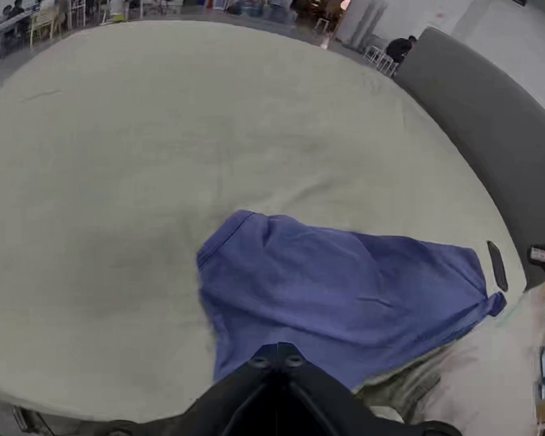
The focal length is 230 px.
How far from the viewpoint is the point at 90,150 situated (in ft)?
0.885

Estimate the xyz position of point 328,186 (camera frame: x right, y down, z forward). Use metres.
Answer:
(0.089, -0.052, 0.361)

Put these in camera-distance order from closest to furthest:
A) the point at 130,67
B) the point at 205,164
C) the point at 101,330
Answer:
the point at 101,330 < the point at 205,164 < the point at 130,67

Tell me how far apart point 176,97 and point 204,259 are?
34.7cm

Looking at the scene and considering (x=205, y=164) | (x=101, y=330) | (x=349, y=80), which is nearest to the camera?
(x=101, y=330)

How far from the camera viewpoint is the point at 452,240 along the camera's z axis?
410mm

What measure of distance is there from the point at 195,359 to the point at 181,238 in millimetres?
129

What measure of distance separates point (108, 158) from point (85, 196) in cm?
7.1

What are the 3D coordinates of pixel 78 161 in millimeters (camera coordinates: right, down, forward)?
(-283, -93, 254)

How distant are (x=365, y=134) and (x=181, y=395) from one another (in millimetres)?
615

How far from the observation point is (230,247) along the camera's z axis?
0.245 metres

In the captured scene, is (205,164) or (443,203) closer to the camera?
(205,164)

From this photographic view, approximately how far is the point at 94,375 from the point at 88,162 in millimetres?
277

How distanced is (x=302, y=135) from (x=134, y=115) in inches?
12.33

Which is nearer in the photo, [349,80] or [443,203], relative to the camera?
[443,203]

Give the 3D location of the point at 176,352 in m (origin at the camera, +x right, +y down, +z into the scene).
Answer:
(-0.090, 0.122, 0.175)

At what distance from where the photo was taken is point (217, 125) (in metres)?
0.370

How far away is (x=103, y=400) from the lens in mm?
123

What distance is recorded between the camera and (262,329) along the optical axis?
201 mm

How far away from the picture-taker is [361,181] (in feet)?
1.311

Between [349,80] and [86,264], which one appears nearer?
[86,264]

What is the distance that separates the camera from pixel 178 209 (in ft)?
0.851

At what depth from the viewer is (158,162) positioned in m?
0.290
